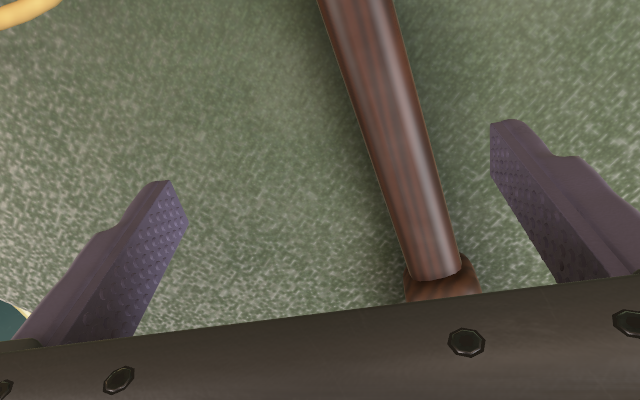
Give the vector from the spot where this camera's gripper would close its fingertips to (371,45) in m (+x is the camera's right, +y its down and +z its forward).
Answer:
(0.022, -0.064, 0.049)

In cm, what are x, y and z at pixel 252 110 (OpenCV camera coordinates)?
(-4.0, -5.4, 25.8)

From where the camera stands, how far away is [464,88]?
24.2cm

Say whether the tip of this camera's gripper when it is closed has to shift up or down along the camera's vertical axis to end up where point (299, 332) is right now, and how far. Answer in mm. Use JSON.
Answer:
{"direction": "down", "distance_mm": 28}

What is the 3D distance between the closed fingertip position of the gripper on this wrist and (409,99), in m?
0.087

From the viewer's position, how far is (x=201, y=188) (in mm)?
288

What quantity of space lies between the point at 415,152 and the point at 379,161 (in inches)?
0.77

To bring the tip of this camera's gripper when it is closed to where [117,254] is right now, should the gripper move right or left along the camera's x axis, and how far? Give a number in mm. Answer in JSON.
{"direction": "left", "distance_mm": 58}

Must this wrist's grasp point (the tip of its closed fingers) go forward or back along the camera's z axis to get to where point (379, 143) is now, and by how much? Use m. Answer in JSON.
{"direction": "forward", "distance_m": 0.075}

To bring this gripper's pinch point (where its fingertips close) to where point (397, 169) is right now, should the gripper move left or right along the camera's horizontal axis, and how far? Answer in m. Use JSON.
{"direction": "right", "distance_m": 0.039}

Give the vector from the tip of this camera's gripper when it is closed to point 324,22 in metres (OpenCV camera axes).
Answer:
(0.000, -0.077, 0.054)

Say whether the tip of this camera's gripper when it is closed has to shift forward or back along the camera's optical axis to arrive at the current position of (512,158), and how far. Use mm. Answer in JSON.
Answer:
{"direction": "back", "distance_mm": 30}

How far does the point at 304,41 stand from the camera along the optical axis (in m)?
0.235

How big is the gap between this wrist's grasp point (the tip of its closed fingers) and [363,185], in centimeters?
12.9

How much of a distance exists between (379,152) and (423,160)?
24mm

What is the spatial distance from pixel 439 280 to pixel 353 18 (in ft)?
0.535

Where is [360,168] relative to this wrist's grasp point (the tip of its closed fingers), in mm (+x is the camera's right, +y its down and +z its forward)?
(23, -12, 120)

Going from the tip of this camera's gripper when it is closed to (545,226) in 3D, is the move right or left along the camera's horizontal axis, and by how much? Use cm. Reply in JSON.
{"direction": "right", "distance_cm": 5.2}

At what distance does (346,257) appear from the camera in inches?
12.19

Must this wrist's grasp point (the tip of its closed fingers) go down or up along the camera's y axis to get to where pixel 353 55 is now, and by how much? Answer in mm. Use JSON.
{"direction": "up", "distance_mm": 61}
